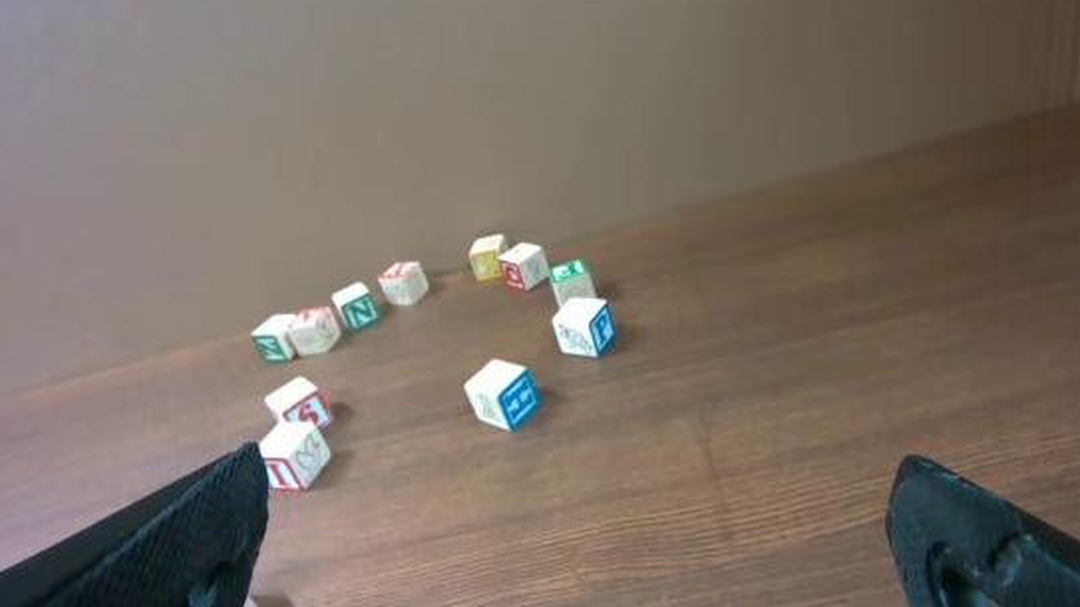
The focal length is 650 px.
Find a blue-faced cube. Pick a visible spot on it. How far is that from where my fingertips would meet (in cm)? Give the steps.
Where the fingertips would meet: pixel (577, 486), depth ≈ 9.5 cm
Blue-faced cube: pixel (502, 393), depth ≈ 39.0 cm
Forward = object depth - fingertip depth = 39.0 - 9.5 = 29.5 cm
Right of the fingertips ≈ -4.6 cm
Down from the fingertips ≈ 5.2 cm
Total distance = √(forward² + right² + down²) = √(29.5² + (-4.6)² + 5.2²) = 30.3 cm
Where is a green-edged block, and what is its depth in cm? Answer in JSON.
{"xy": [360, 317], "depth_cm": 58.0}
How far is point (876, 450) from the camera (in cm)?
31.6
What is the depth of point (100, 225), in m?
0.60
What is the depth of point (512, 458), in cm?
37.9
